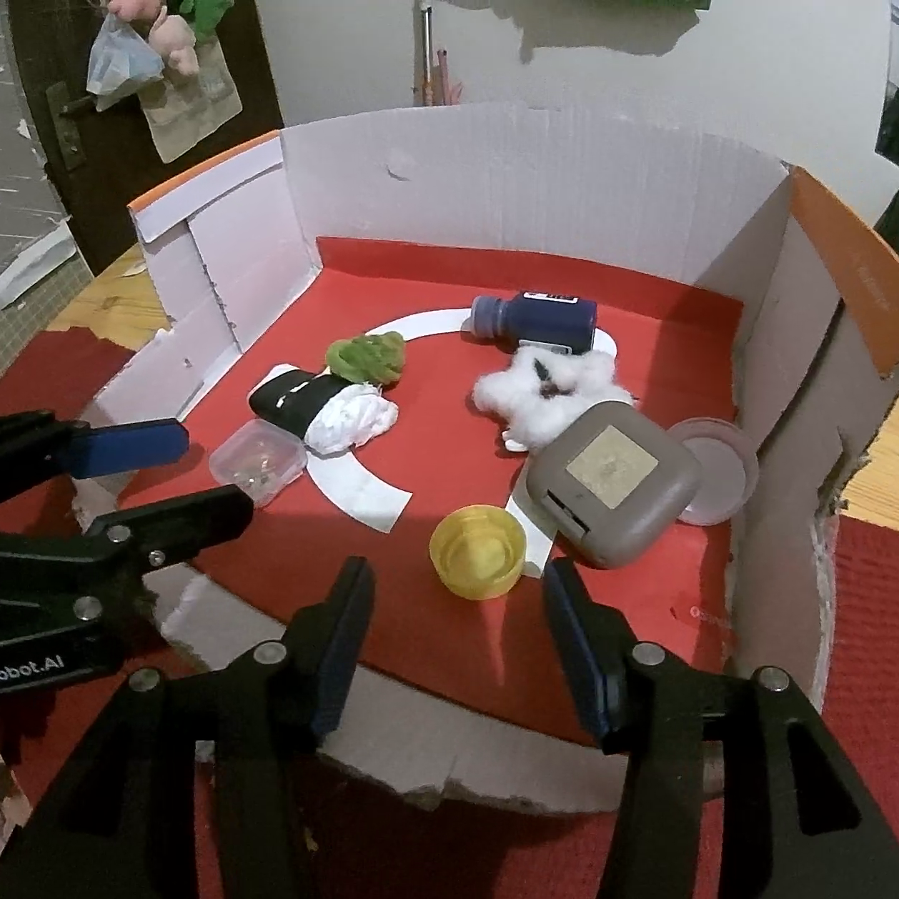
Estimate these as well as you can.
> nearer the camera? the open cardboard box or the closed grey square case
closed grey square case
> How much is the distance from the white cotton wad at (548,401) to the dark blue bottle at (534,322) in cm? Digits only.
4.5
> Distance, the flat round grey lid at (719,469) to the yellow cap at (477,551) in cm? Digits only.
9.5
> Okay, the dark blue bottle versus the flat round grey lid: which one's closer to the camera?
flat round grey lid
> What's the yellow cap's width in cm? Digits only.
3.1
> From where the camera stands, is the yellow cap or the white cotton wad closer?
yellow cap
